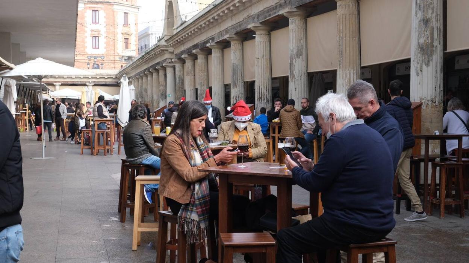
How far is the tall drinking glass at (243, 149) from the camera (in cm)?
462.1
